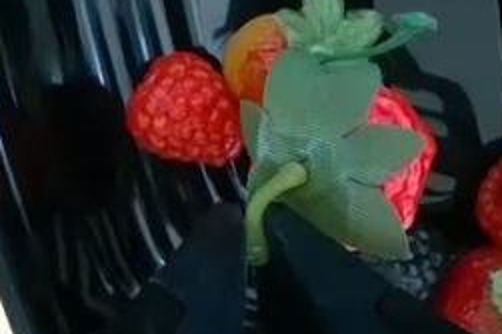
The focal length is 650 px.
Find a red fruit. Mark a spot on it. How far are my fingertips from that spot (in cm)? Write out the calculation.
Where the fingertips would meet: pixel (241, 236), depth ≈ 11.0 cm
Red fruit: pixel (183, 109), depth ≈ 15.9 cm
Ahead = object depth - fingertip depth = 15.9 - 11.0 = 4.9 cm
Right of the fingertips ≈ -1.0 cm
Down from the fingertips ≈ -2.2 cm
Distance = √(ahead² + right² + down²) = √(4.9² + (-1.0)² + (-2.2)²) = 5.5 cm
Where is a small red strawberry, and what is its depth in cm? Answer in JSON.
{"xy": [391, 109], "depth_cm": 12.9}
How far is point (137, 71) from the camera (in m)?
0.165
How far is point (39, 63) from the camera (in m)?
0.140
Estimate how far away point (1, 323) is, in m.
0.188
